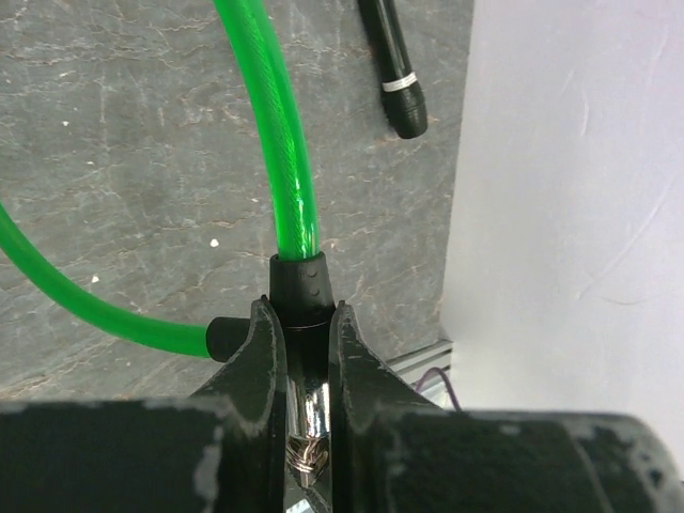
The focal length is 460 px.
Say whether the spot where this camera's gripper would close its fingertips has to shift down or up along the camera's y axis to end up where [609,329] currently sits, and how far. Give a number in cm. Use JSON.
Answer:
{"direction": "down", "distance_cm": 8.4}

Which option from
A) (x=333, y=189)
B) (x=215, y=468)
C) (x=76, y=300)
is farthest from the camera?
(x=333, y=189)

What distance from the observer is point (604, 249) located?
664mm

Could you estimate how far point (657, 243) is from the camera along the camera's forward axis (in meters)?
0.630

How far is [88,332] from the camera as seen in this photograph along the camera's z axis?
28.9 centimetres

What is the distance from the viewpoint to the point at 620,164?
651 millimetres

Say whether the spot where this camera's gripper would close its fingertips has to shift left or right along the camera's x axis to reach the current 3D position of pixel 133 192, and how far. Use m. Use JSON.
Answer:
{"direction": "left", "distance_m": 0.130}

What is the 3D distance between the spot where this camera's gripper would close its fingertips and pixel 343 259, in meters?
0.363

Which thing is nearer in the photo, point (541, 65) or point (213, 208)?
point (213, 208)

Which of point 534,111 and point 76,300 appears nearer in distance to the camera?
point 76,300

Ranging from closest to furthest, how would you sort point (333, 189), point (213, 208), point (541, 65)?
1. point (213, 208)
2. point (333, 189)
3. point (541, 65)

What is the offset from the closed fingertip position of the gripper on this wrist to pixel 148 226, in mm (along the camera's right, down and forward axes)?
(-125, -40, 165)

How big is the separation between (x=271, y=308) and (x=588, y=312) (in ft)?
2.170

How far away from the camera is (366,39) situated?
19.52 inches

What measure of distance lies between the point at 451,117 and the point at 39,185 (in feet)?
1.898

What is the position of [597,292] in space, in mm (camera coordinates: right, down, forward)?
(361, 51, 670)

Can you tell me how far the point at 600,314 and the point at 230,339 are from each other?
653 mm

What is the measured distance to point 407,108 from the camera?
51.9 cm

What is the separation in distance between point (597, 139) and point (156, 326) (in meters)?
0.679

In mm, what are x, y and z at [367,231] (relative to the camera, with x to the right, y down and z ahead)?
(28, -29, 545)

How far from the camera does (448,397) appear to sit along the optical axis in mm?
775

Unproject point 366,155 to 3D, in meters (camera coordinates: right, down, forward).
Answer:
(0.026, -0.113, 0.523)

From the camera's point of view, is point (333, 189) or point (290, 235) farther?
point (333, 189)

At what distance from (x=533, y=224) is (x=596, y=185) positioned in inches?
3.87

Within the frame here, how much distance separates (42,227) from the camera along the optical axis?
0.259 m

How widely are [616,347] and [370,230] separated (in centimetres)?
39.8

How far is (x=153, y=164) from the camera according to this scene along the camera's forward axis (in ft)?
1.026
